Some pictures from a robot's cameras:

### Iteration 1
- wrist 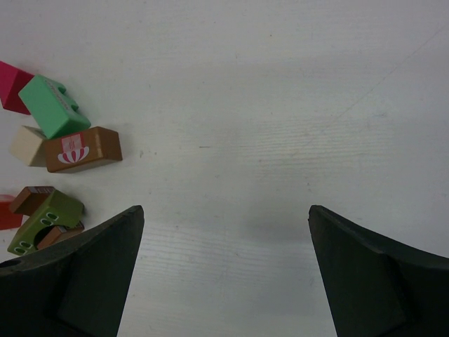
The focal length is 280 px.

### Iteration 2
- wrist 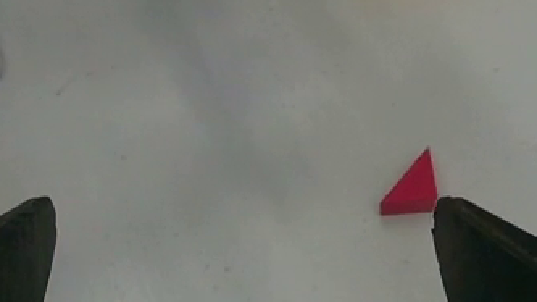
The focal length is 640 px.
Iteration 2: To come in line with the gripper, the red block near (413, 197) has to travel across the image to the left.
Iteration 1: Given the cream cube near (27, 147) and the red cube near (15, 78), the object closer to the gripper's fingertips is the cream cube.
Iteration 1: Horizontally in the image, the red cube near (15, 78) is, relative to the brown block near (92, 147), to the left.
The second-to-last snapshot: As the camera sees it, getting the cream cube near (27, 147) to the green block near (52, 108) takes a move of 2.6 cm to the right, 3.5 cm up and 0.4 cm back.
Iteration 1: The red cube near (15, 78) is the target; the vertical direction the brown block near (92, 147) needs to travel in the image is up.
